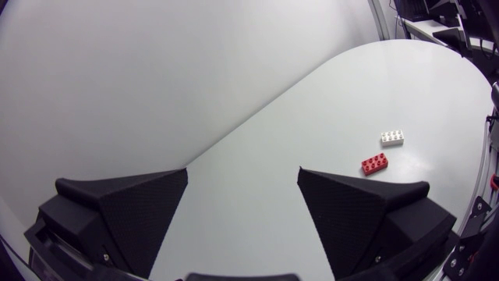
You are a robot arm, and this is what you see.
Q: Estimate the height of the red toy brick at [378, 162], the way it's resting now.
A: about 0.9 inches
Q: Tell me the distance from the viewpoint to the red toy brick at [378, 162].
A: about 12.0 inches
